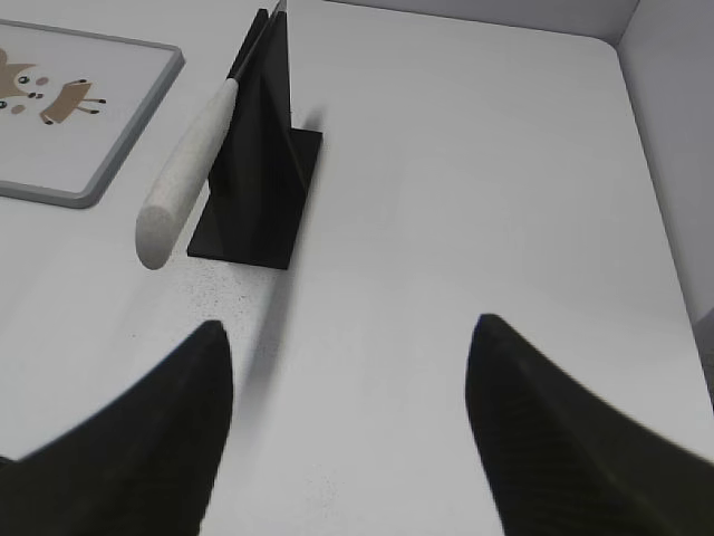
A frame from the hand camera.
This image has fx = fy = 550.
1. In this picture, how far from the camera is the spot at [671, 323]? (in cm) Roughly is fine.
42 centimetres
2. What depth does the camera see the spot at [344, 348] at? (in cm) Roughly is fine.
38 centimetres
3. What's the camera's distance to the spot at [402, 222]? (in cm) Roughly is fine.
46 centimetres
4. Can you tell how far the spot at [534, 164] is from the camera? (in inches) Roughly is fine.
20 inches
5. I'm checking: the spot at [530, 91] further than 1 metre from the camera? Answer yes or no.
no
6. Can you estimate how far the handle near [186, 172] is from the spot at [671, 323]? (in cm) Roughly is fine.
36 centimetres
